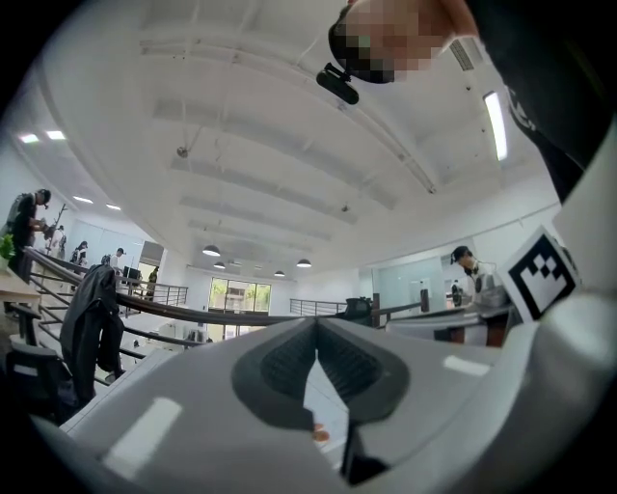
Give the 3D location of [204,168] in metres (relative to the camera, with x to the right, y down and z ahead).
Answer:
(-2.216, -1.626, 2.408)

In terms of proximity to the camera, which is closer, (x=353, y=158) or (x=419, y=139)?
(x=419, y=139)

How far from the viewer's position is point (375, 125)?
1.580m

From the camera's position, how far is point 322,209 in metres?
3.885

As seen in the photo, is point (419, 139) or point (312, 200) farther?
point (312, 200)

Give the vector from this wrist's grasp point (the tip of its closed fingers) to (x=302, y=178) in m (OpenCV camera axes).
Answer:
(-0.215, -1.537, 2.856)

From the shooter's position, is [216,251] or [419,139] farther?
[216,251]

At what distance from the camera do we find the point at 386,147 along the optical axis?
6.091ft

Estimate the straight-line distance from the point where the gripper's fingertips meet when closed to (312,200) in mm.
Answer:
3812

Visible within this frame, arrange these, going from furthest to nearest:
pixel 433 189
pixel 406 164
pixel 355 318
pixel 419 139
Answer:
pixel 433 189 → pixel 406 164 → pixel 419 139 → pixel 355 318

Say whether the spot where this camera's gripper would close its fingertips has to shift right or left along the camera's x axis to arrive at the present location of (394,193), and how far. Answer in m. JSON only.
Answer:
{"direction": "right", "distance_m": 2.016}

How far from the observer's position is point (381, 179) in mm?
2818

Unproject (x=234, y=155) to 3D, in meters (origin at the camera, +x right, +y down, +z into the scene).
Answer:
(-1.447, -1.710, 2.292)

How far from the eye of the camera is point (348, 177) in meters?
2.830

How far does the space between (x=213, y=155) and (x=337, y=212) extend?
3324 mm

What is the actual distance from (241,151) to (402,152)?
9.159 ft

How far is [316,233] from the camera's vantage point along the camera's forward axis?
5001 mm

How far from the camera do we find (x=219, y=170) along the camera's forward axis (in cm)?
255.5

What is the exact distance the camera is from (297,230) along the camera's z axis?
4674 mm

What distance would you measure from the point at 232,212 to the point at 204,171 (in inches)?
55.38

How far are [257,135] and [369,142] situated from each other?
184.5 cm

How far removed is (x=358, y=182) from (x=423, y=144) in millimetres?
1493

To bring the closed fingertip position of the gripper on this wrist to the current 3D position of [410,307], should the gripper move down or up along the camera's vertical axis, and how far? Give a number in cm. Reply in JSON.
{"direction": "down", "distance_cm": 97.1}

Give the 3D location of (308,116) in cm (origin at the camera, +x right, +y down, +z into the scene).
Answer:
(-4.2, -190.1, 170.4)

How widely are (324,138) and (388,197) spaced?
2216 millimetres

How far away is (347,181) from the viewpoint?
2.816 meters

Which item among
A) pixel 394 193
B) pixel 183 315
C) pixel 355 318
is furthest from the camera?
pixel 394 193
